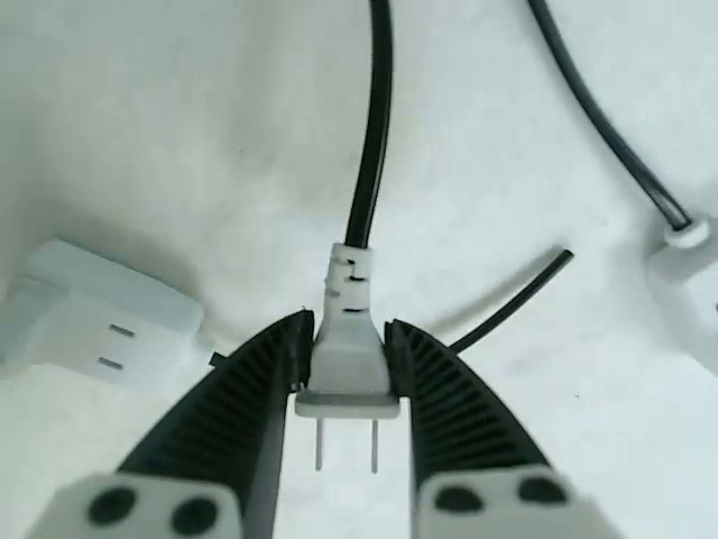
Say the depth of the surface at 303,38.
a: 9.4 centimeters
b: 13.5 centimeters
b: 13.5 centimeters
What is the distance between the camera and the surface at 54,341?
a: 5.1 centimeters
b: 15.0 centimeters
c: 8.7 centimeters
b: 15.0 centimeters
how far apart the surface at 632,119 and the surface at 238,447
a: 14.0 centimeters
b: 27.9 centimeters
a: 14.0 centimeters
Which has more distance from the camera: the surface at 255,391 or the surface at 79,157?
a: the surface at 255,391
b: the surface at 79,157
b: the surface at 79,157
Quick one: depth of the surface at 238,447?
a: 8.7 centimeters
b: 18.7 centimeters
a: 8.7 centimeters
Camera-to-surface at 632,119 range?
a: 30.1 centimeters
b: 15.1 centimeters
b: 15.1 centimeters
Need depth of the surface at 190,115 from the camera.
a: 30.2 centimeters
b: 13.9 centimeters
b: 13.9 centimeters
